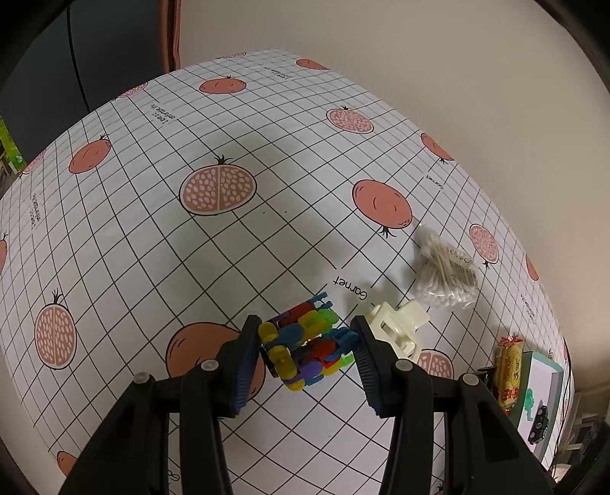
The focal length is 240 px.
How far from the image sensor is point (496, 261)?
0.253 meters

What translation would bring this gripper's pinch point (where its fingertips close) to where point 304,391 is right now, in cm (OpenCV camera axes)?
(0.0, 5.7, 1.8)

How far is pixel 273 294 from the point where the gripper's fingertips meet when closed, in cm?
4.6

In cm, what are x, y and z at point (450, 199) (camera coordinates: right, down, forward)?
(20.1, -8.6, 26.9)

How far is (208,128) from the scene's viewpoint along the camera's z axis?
8.69 inches

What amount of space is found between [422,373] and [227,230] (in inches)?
6.50

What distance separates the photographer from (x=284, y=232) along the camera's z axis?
19.1 centimetres

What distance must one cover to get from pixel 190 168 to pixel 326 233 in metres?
0.145

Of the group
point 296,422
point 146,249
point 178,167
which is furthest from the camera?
point 178,167

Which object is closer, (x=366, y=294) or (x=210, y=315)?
(x=210, y=315)

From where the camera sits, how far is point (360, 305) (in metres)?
0.182

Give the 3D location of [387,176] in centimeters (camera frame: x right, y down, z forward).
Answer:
(9.7, -9.9, 24.9)

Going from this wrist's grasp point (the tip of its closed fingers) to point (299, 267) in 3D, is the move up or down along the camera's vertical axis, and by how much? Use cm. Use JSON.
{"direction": "up", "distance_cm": 3.0}

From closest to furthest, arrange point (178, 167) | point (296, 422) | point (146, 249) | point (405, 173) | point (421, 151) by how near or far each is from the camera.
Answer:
1. point (296, 422)
2. point (146, 249)
3. point (178, 167)
4. point (405, 173)
5. point (421, 151)

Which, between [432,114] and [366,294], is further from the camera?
[432,114]

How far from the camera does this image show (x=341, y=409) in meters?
0.148

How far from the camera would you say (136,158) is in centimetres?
18.7

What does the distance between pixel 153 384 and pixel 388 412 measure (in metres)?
0.083

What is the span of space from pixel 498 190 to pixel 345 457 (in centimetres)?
44.4

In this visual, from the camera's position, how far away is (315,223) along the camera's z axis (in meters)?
0.201

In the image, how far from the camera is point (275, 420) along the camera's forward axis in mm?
136

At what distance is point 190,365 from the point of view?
137mm

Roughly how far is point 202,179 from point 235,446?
22.3 centimetres

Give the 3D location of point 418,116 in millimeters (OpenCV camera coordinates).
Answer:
(201, -255, 317)

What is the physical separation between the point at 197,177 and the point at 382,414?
0.731ft

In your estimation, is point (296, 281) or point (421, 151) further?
point (421, 151)

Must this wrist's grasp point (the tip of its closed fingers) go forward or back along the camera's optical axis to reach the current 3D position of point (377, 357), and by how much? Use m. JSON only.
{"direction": "back", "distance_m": 0.048}
